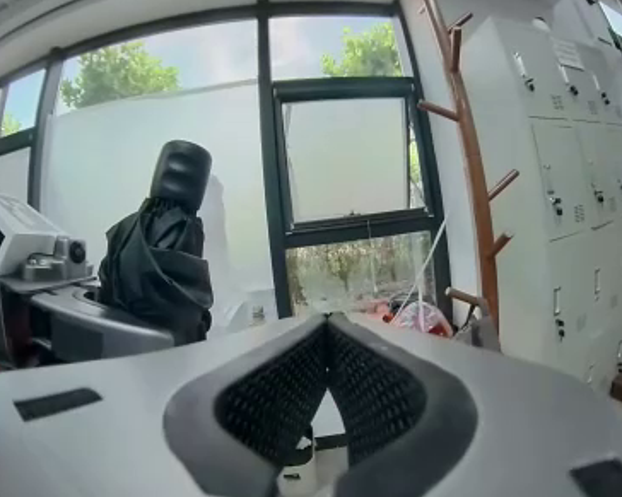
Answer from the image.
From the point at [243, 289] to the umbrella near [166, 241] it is 1275 millimetres.
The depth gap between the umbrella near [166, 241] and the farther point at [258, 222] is 1190 millimetres.
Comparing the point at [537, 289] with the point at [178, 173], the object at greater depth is the point at [537, 289].
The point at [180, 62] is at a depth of 1218 millimetres.
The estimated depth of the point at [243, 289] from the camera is 1380 millimetres.
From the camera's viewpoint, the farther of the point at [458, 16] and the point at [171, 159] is the point at [458, 16].
